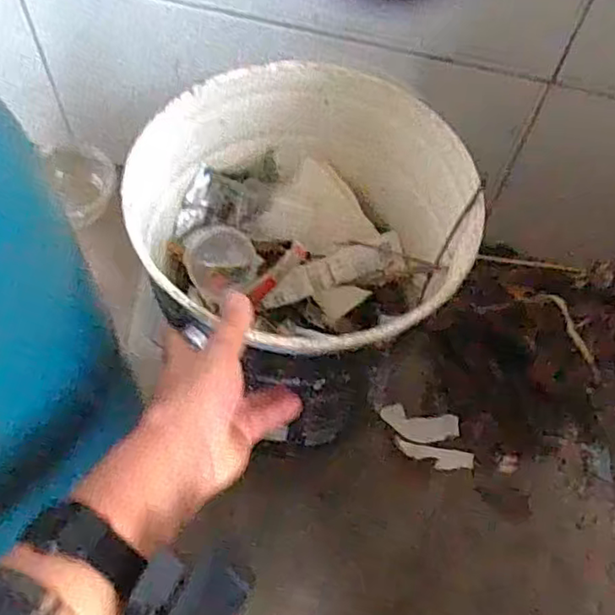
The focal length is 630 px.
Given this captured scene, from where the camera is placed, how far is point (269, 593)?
0.662m

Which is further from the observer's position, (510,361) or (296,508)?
(510,361)

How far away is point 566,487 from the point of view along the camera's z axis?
74.6 centimetres

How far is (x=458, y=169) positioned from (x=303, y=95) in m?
0.175

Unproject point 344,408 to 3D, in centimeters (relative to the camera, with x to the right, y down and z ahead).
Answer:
(4.4, 12.0, 75.4)

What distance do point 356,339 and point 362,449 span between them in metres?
0.324

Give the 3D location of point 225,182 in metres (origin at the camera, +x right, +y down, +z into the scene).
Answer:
(-0.087, -0.134, 0.678)

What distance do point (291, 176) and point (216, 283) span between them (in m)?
0.150

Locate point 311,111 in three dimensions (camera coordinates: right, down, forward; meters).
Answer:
(0.004, -0.200, 0.651)

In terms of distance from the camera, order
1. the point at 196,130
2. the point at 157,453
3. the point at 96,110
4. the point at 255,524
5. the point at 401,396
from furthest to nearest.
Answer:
the point at 96,110, the point at 401,396, the point at 255,524, the point at 196,130, the point at 157,453

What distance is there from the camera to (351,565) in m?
0.703

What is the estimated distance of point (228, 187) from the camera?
68.3 cm

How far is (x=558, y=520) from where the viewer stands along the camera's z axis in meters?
0.736

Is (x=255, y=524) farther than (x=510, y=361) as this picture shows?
No

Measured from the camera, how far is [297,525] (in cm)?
70.0

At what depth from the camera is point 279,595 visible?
665 millimetres

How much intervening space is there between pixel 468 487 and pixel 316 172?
0.408 metres

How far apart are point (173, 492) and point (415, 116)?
16.45 inches

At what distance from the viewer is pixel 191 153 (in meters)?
0.623

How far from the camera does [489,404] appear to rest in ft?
2.549

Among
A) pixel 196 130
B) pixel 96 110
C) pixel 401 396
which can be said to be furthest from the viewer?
pixel 96 110

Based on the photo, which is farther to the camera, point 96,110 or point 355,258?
point 96,110

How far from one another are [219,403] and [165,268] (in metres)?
0.324
